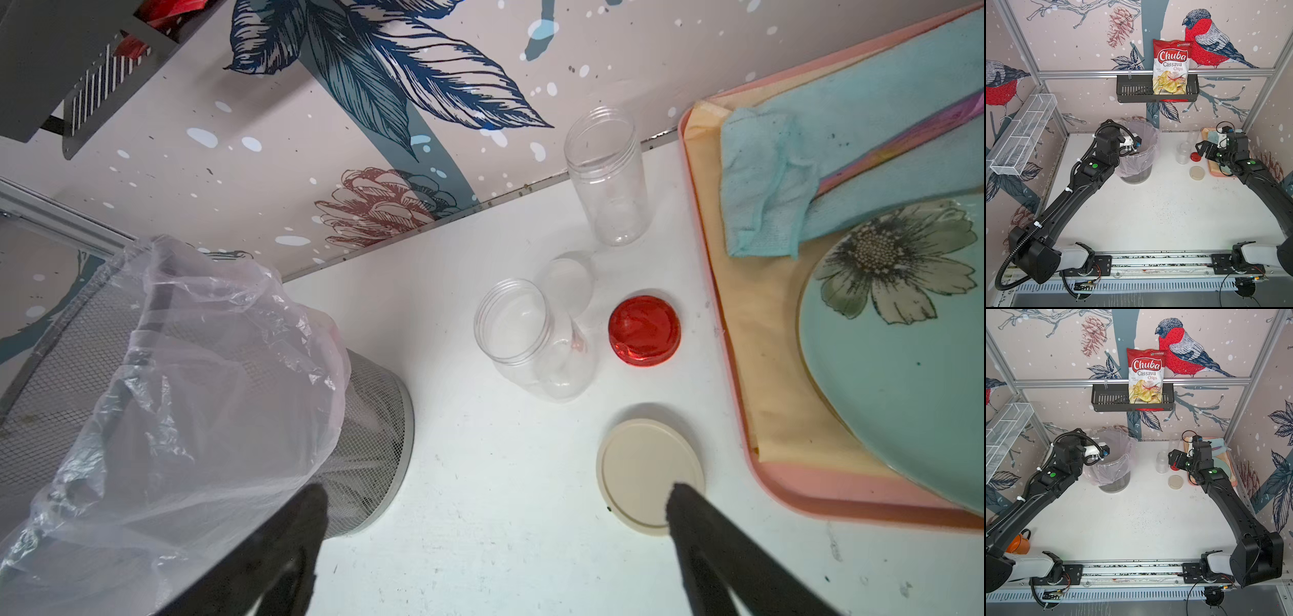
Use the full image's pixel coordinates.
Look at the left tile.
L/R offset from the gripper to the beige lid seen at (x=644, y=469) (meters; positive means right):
0.122
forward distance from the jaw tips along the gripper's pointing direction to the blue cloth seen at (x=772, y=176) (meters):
0.270
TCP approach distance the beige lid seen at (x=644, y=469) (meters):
0.136
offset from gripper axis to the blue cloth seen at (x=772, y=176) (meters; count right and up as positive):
(0.252, 0.045)
